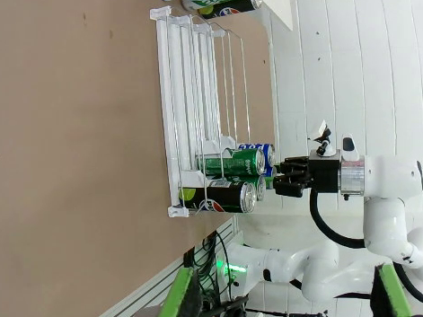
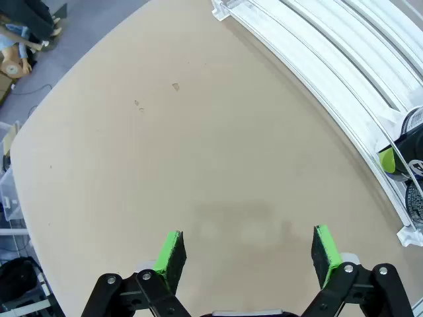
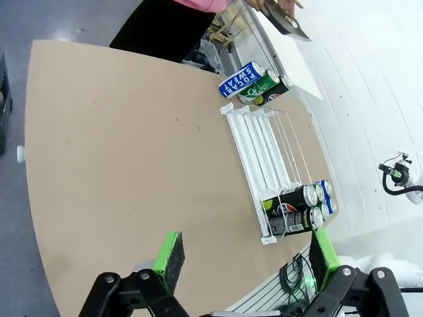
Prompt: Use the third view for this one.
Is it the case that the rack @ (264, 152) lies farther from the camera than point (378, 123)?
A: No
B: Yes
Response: A: No

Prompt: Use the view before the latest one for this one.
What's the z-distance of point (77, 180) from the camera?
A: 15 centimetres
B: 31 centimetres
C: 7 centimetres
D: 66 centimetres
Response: B: 31 centimetres

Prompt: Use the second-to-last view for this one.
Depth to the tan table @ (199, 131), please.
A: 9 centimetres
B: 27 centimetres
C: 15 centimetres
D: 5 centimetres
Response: B: 27 centimetres

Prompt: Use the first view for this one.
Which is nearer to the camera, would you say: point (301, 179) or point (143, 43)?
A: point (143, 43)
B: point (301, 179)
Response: A: point (143, 43)

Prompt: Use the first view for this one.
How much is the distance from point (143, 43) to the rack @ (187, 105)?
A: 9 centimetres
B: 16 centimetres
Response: B: 16 centimetres

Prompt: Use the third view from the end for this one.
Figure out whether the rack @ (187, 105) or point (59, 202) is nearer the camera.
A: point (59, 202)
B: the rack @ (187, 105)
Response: A: point (59, 202)

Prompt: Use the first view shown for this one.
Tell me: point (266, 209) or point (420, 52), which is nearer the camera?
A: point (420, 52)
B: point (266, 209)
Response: A: point (420, 52)

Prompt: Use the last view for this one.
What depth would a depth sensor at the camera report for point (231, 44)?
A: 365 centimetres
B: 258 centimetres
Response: B: 258 centimetres

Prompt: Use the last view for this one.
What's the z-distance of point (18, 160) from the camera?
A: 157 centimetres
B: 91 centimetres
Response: B: 91 centimetres

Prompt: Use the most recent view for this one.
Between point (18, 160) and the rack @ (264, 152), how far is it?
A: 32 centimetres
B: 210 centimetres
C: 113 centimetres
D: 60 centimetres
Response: C: 113 centimetres

